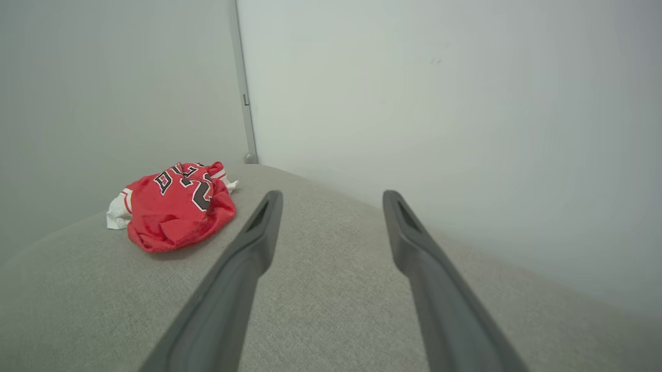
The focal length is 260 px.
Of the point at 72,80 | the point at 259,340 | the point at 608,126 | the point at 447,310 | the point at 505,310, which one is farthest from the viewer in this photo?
the point at 72,80

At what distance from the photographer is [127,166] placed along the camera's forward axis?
700 millimetres

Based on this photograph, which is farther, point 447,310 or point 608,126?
point 608,126

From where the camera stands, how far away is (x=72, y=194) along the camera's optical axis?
622mm

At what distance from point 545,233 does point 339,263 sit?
1.357 feet

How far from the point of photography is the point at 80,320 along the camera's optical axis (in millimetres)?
258

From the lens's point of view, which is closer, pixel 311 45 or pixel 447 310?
pixel 447 310

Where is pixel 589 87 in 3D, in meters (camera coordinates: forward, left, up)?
(0.363, -0.396, 0.147)

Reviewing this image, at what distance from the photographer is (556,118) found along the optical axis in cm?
40.1

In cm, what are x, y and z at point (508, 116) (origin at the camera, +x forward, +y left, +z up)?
(44.4, -31.9, 12.0)

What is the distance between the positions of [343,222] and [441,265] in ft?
1.16

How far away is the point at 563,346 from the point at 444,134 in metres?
0.39

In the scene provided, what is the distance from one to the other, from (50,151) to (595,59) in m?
1.08

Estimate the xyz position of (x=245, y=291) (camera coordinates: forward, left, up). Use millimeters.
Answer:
(70, 24, -30)

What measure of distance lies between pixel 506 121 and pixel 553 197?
0.517 ft

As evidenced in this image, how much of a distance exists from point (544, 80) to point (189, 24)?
2.834 ft

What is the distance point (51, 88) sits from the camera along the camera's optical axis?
0.53 metres

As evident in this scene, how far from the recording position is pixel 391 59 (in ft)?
1.80

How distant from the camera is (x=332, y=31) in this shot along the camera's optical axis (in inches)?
24.49

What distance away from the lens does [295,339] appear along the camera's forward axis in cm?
24.2

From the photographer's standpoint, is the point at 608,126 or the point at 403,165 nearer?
the point at 608,126

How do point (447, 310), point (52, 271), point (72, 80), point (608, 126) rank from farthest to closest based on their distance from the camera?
point (72, 80) → point (608, 126) → point (52, 271) → point (447, 310)

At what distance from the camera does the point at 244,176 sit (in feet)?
1.91
